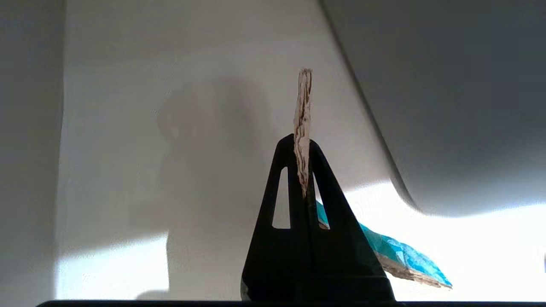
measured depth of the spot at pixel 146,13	10.1 inches
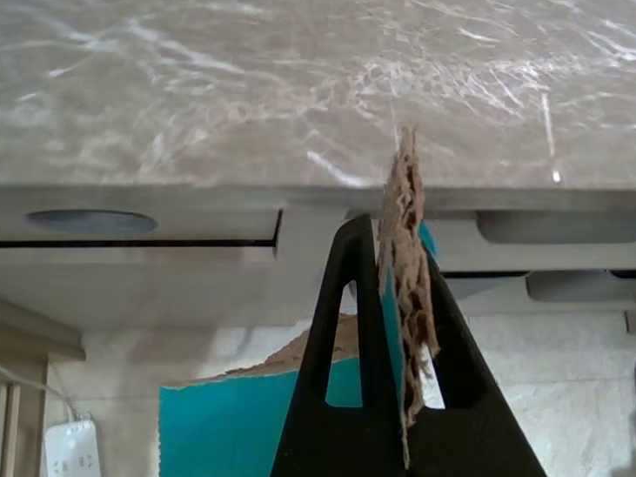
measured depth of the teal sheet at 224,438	4.7 inches
